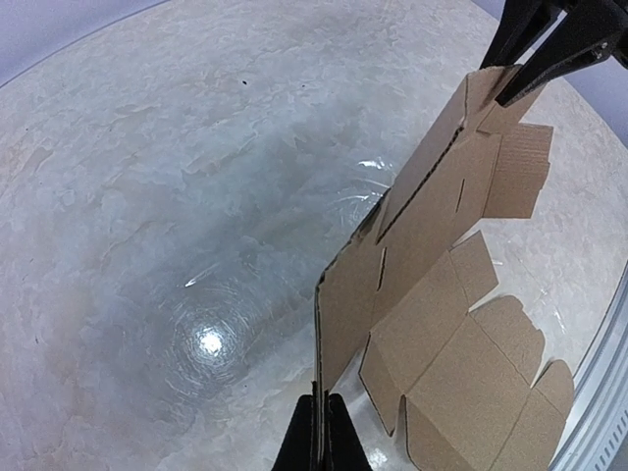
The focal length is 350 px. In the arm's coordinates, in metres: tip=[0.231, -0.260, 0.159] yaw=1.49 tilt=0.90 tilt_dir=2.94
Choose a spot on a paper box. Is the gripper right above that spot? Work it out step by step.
Paper box: pixel (481, 414)
Where the gripper would land: (288, 395)
Gap right in the image ≈ 0.153 m
Gap up in the image ≈ -0.030 m
Image right, in the arm's axes = (cos(yaw), sin(yaw)) = (cos(1.49), sin(1.49)) = (0.081, 0.997)
Image up, in the arm's axes = (-sin(yaw), cos(yaw)) = (-0.997, 0.081)
Move = gap right * image right + gap up * image up = 0.153 * (0.081, 0.997) + (-0.030) * (-0.997, 0.081) = (0.042, 0.150) m
Goal = tip + move = (0.231, -0.260) + (0.042, 0.150) = (0.273, -0.110) m
Length of the move = sqrt(0.042^2 + 0.150^2) = 0.156 m
Lined up (within 0.02 m)? 0.156 >= 0.02, so no
